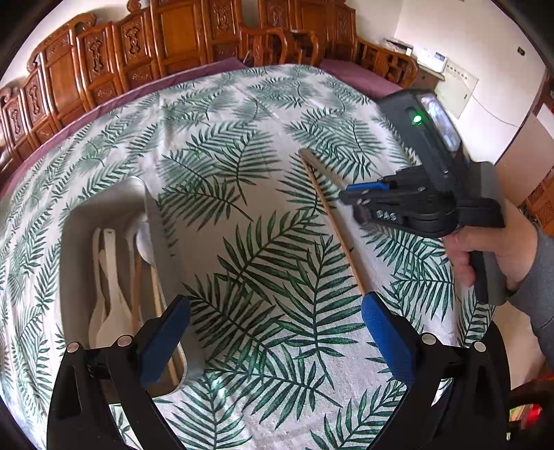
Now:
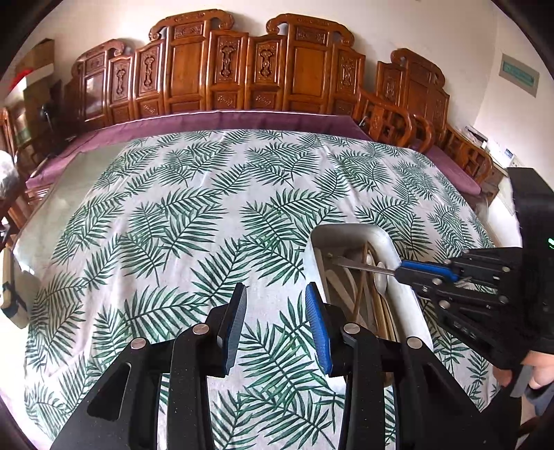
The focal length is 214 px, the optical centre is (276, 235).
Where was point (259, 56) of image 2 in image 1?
[125, 37]
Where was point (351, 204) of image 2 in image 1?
[158, 154]
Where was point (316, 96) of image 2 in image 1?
[192, 51]
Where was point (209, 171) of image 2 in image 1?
[52, 184]
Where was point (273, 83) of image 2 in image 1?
[144, 56]
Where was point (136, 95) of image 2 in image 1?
[31, 127]
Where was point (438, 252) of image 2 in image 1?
[292, 171]
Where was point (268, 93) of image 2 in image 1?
[143, 67]
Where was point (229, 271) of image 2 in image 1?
[49, 277]
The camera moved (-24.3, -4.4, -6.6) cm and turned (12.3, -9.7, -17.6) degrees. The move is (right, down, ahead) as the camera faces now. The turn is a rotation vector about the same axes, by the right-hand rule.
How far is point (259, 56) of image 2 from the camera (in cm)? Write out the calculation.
Same point in image 1: (125, 37)
Lens distortion: too large to triangulate
Depth by eye ≈ 87.3 cm
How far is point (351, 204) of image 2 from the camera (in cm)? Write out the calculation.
Same point in image 1: (158, 154)
Lens distortion: too large to triangulate
Depth by eye ≈ 39.5 cm
